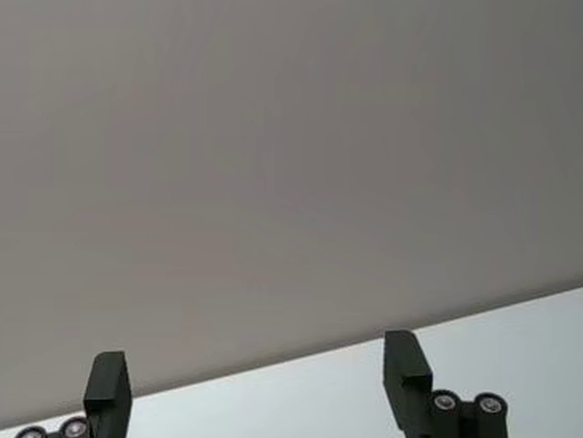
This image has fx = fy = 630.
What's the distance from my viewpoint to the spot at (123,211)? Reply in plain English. The distance from the camera to the spot at (123,211) is 467 mm.
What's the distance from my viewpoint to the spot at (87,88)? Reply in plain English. The distance from the camera to the spot at (87,88) is 417 mm.
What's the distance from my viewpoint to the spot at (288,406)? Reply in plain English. The distance from the camera to the spot at (288,406) is 523 mm.
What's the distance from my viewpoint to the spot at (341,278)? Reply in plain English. The distance from the camera to the spot at (341,278) is 545 mm.
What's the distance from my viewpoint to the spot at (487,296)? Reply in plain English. The distance from the camera to the spot at (487,296) is 595 mm.
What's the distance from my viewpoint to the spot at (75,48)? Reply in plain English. The distance from the camera to the spot at (75,48) is 402 mm.
